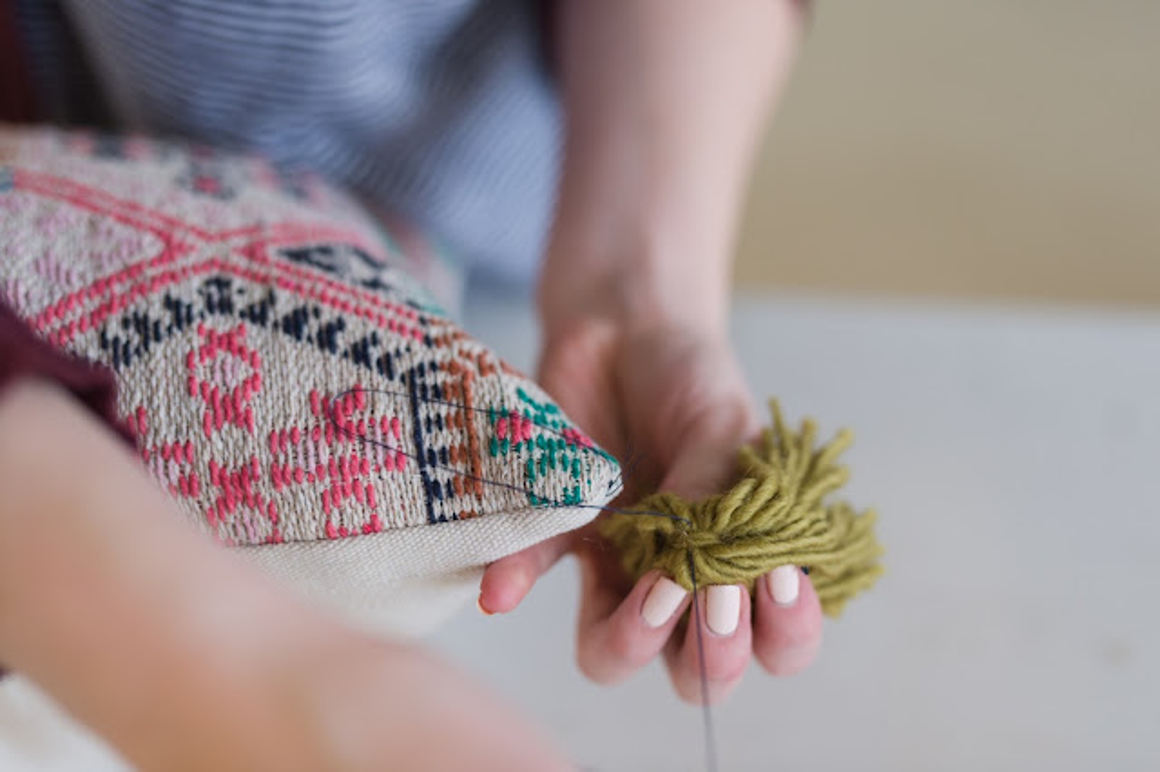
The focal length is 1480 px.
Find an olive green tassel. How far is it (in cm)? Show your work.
Position in the image: (760, 524)
Edge pixels: (604, 535), (872, 513)
Size in pixels = sqrt((872 - 604)^2 + (535 - 513)^2) = 269 px
Actual size ≈ 8.0 cm
Depth = focal length * actual size / size in pixels = 1480 * 8.0 / 269 = 44.0 cm
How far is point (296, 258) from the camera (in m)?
0.465
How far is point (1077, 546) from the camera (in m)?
0.597
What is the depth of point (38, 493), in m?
0.358
